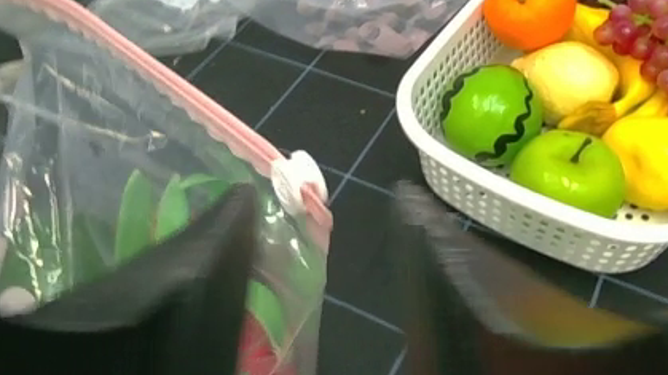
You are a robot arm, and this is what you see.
Distance from the fingertips to the food seen at (571, 168): 33.1 centimeters.
